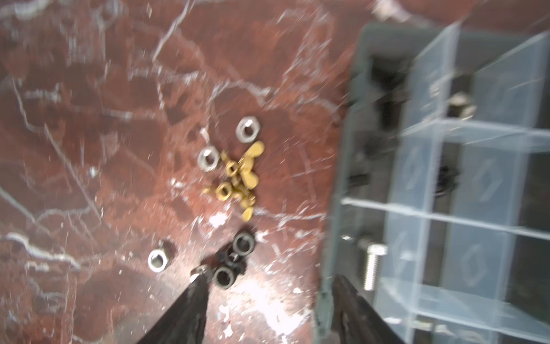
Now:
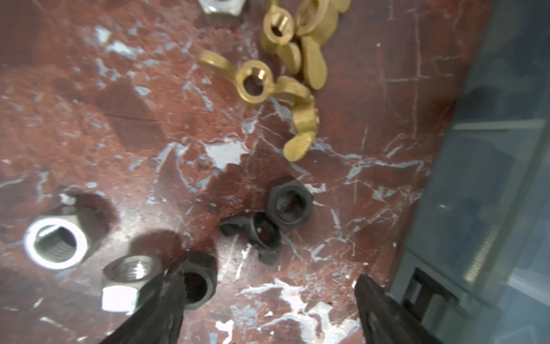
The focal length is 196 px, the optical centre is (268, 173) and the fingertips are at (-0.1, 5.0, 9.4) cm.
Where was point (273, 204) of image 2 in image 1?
[236, 245]
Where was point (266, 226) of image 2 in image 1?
[236, 253]
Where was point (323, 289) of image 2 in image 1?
[276, 291]
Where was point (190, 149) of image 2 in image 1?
[203, 219]
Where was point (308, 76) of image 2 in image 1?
[246, 185]
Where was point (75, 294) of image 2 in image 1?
[162, 285]
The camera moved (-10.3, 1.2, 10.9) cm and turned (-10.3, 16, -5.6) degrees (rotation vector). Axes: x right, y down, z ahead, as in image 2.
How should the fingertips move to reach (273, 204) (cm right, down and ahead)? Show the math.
Same point in image 1: (236, 245)
Lens distortion: small
Corrected for the turn = (236, 245) rotated by (10.3, -16, 5.6) degrees = (173, 205)
Disparity in x = 173 - 273 = -100 px
Pixels from centre = 173 - 268 = -95 px
Depth = (focal length * move right - pixels from centre * move ahead) / disparity = (196 * (-10.3) - (-95) * 10.9) / (-100) = (-2018.8 - (-1035.5)) / (-100) = -983.3 / (-100) = 9.8 cm
Right of the camera = (x - centre x) * depth / focal length = (273 - 268) * 9.8 / 196 = 0.2 cm
Down from the camera = (y - centre y) * depth / focal length = (204 - 173) * 9.8 / 196 = 1.6 cm
From the fingertips = (right, down, depth) - fingertips = (0.2, 1.6, 9.8) - (-0.1, 5.0, 9.4) = (0.3, -3.4, 0.4) cm
Between the fingers? no
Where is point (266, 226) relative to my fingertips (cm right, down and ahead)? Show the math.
Same point in image 1: (236, 253)
Lens distortion: small
Corrected for the turn = (236, 253) rotated by (10.3, -16, 5.6) degrees = (173, 213)
Disparity in x = 173 - 266 = -93 px
Pixels from centre = 173 - 268 = -95 px
Depth = (focal length * move right - pixels from centre * move ahead) / disparity = (196 * (-10.3) - (-95) * 10.9) / (-93) = (-2018.8 - (-1035.5)) / (-93) = -983.3 / (-93) = 10.6 cm
Right of the camera ~ -0.1 cm
Down from the camera ~ 2.6 cm
From the fingertips = (right, down, depth) - fingertips = (-0.1, 2.6, 10.6) - (-0.1, 5.0, 9.4) = (0.0, -2.4, 1.2) cm
Between the fingers? no
